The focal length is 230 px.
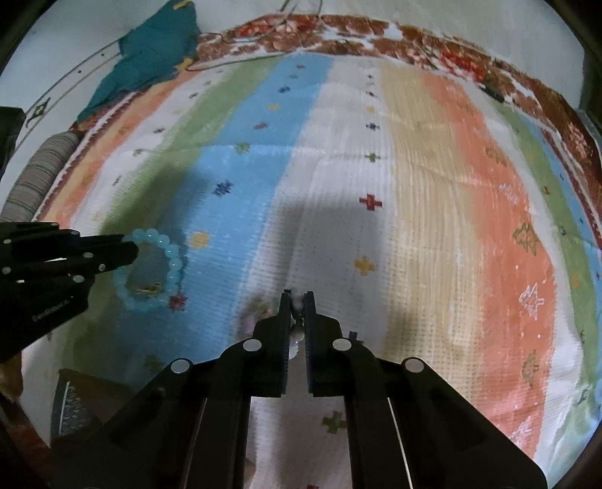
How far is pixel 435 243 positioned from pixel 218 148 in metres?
0.255

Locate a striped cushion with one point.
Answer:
[38, 177]

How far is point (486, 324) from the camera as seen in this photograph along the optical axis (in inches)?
5.33

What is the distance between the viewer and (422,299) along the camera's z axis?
15.1 centimetres

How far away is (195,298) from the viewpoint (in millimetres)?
166

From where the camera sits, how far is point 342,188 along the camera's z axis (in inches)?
7.90

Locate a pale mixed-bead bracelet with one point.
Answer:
(297, 331)

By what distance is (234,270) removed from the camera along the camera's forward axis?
0.175 m

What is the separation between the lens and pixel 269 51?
0.458 meters

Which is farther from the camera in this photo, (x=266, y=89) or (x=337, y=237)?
(x=266, y=89)

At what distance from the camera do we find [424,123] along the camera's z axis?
0.256 meters

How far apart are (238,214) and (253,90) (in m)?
0.272

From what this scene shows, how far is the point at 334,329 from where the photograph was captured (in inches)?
3.62

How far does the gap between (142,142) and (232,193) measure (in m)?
0.237

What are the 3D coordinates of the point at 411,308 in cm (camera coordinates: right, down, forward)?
(8.0, 4.5, 14.9)

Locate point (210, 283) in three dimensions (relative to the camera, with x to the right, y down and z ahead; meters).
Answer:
(-0.071, 0.029, 0.172)

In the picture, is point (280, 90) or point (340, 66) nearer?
point (280, 90)

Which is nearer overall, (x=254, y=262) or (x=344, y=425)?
(x=344, y=425)

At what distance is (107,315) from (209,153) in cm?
21.4
